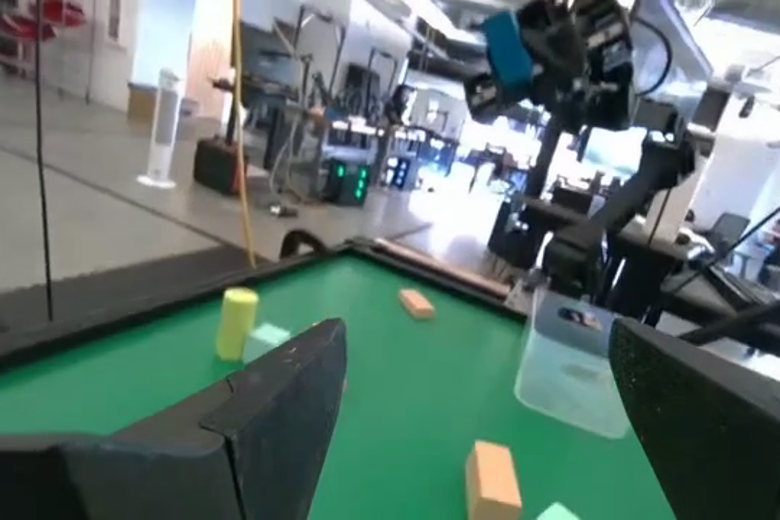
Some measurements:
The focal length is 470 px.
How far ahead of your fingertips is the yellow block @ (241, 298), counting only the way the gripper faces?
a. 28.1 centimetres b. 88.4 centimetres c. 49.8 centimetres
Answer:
a
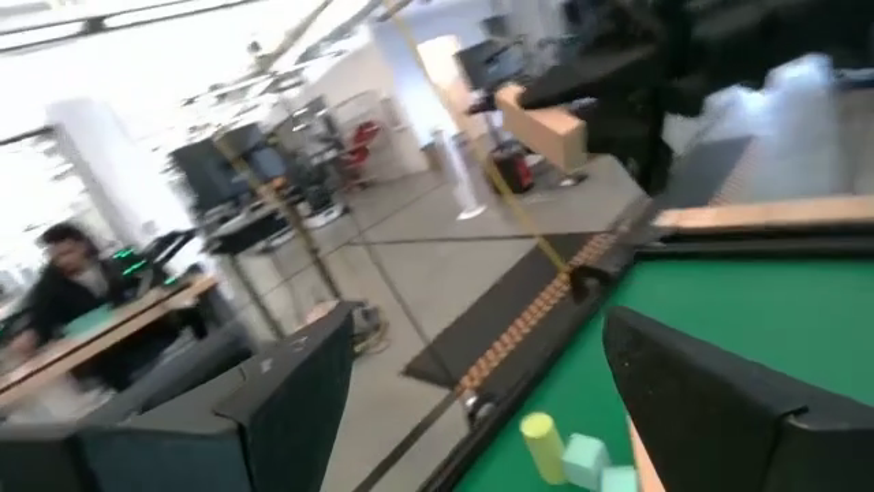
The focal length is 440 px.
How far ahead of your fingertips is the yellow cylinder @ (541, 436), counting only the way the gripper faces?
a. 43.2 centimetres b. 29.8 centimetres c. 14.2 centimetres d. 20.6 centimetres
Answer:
d
